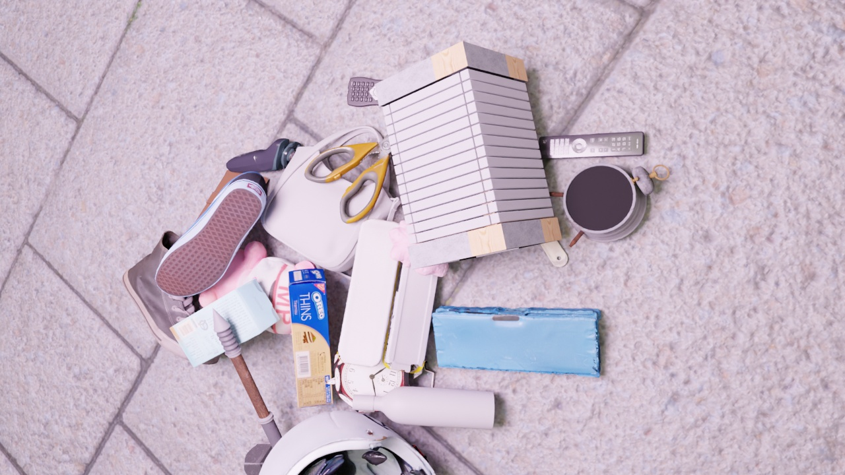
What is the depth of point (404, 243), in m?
0.81
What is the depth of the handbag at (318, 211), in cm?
93.3
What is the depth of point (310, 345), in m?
0.88
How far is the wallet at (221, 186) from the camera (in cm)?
99.8
